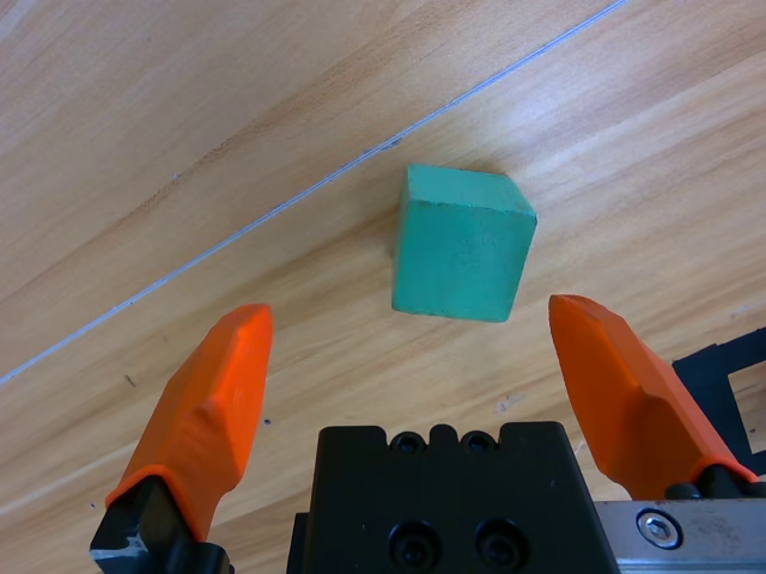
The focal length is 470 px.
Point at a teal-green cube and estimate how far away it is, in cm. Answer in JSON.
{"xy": [467, 221], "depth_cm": 14.4}
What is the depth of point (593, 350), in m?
0.11
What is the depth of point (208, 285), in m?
0.20
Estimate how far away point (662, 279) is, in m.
0.20
